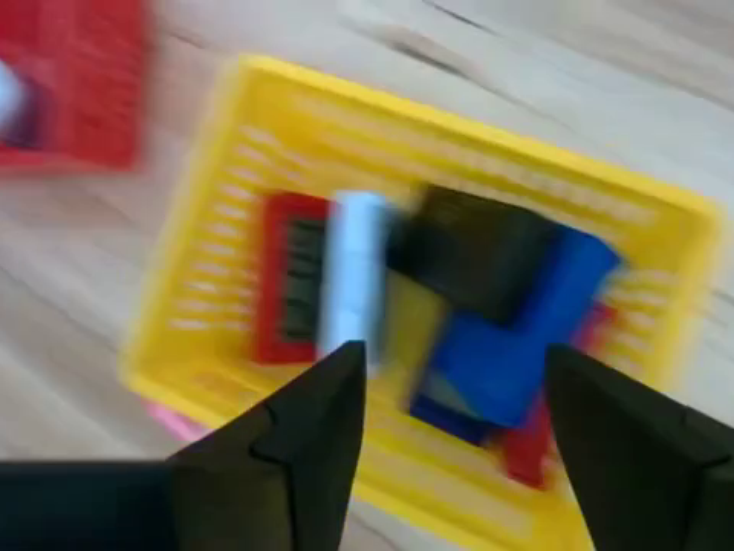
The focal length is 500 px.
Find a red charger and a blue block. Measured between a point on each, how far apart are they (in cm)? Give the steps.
Red charger: at (295, 213), depth ≈ 17.3 cm
Blue block: at (490, 357), depth ≈ 15.4 cm
Offset in the image plane ≈ 8.0 cm
Depth offset = 17.3 − 15.4 = 1.9 cm
Straight-line distance = √(offset in the image plane² + depth offset²) = √(8.0² + 1.9²) = 8.2 cm
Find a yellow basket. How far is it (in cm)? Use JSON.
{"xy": [312, 135], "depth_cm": 18.7}
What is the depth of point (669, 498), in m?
0.06
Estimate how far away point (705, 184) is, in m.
0.18
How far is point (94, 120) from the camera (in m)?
0.19
